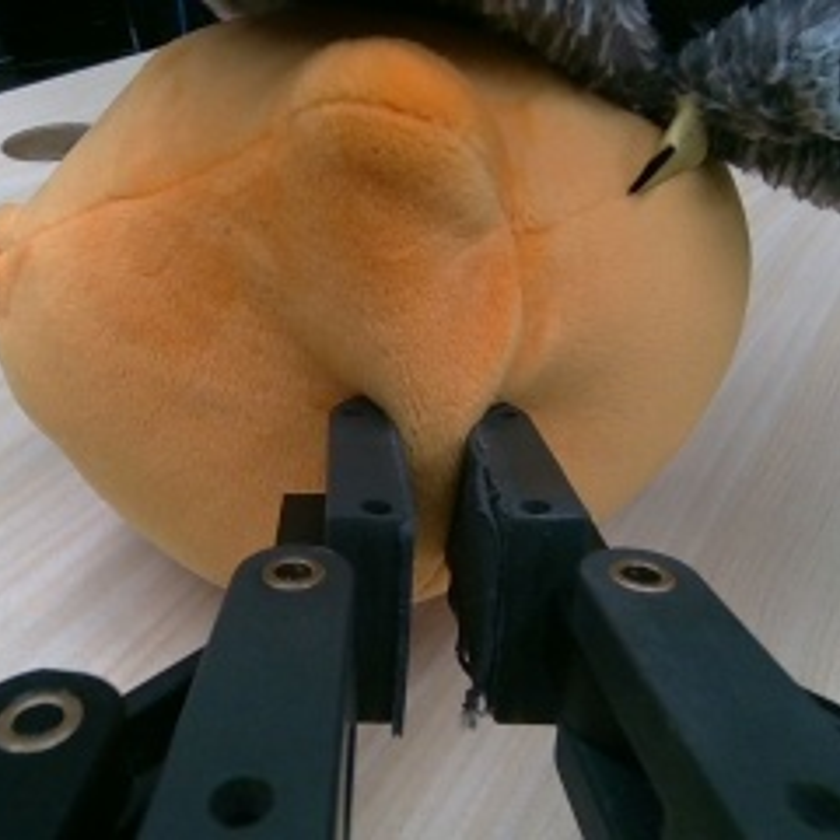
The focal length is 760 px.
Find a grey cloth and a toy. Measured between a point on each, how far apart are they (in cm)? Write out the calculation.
Grey cloth: at (834, 82), depth: about 9.9 cm
Toy: at (337, 218), depth: about 8.7 cm
Offset in the image plane: about 6.8 cm
Depth offset = 9.9 - 8.7 = 1.2 cm
Straight-line distance = sqrt(offset in the image plane^2 + depth offset^2) = sqrt(6.8^2 + 1.2^2) = 6.9 cm
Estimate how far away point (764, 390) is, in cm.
22.4
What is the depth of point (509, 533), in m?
0.075
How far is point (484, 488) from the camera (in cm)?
8.4
